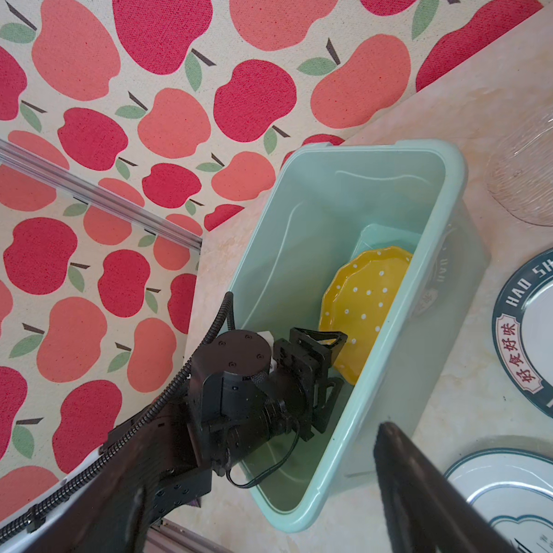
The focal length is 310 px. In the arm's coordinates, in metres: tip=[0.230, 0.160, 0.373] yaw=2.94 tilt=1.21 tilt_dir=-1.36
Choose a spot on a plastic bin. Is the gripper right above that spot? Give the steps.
Plastic bin: at (355, 198)
Going straight down, the gripper lands at: (528, 459)
Gap right in the image: about -0.076 m
Gap up in the image: about 0.311 m
Image right, in the arm's axes = (cos(yaw), sin(yaw)) = (cos(2.94), sin(2.94)) = (-0.980, 0.200)
Image up, in the arm's axes = (-sin(yaw), cos(yaw)) = (-0.200, -0.980)
Move = gap right * image right + gap up * image up = -0.076 * (-0.980, 0.200) + 0.311 * (-0.200, -0.980) = (0.012, -0.320) m
New position = tip + move = (0.230, 0.160) + (0.012, -0.320) = (0.242, -0.160) m
Distance to move = sqrt(0.012^2 + (-0.320)^2) = 0.320 m
Lined up (within 0.02 m)? 0.320 >= 0.02, so no
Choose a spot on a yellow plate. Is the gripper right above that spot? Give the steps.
Yellow plate: at (358, 298)
Going straight down, the gripper lands at: (528, 459)
Gap right in the image: about -0.143 m
Gap up in the image: about 0.211 m
Image right, in the arm's axes = (cos(yaw), sin(yaw)) = (cos(2.94), sin(2.94)) = (-0.980, 0.200)
Image up, in the arm's axes = (-sin(yaw), cos(yaw)) = (-0.200, -0.980)
Move = gap right * image right + gap up * image up = -0.143 * (-0.980, 0.200) + 0.211 * (-0.200, -0.980) = (0.098, -0.235) m
New position = tip + move = (0.230, 0.160) + (0.098, -0.235) = (0.328, -0.075) m
Distance to move = sqrt(0.098^2 + (-0.235)^2) = 0.255 m
Lined up (within 0.02 m)? 0.255 >= 0.02, so no
